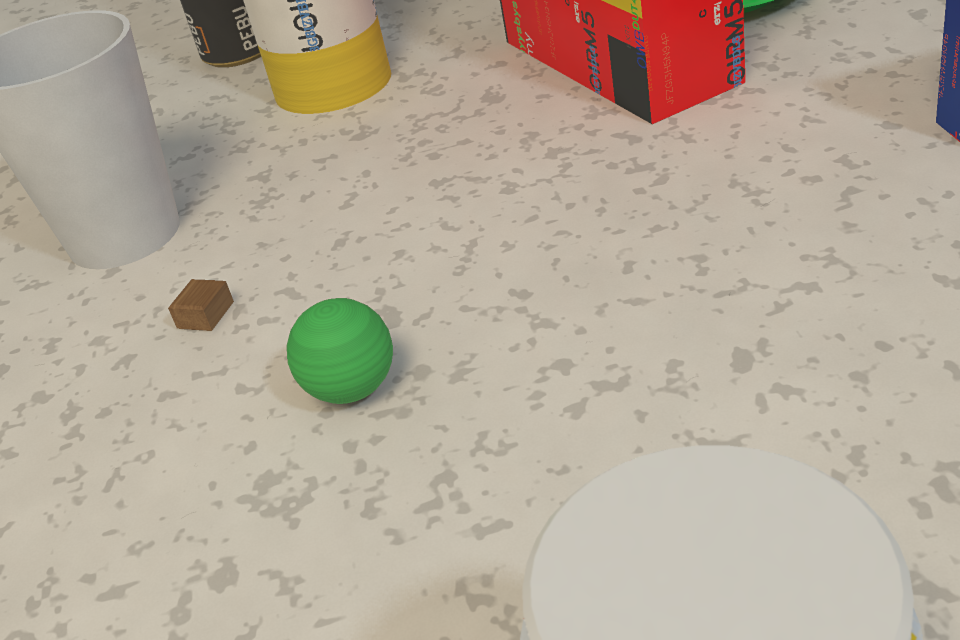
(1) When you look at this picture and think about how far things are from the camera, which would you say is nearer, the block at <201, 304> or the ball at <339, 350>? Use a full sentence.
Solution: Of the block at <201, 304> and the ball at <339, 350>, nearest the camera position is the ball.
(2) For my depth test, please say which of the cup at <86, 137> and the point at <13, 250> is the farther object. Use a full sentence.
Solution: Between the cup at <86, 137> and the point at <13, 250>, the object deeper in the scene is the point at <13, 250>.
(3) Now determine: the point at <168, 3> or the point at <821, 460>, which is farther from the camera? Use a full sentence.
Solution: Between the point at <168, 3> and the point at <821, 460>, the more distant from the lens is the point at <168, 3>.
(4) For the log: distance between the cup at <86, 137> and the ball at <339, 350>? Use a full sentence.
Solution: Taking depth into account, the cup at <86, 137> and the ball at <339, 350> are 7.5 inches apart.
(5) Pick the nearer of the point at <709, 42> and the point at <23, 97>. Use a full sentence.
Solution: Comparing how far the point at <709, 42> and the point at <23, 97> are from the camera, the nearer is the point at <23, 97>.
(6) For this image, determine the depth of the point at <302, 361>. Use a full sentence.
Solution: The picture puts the point at <302, 361> at a depth of 17.0 inches.
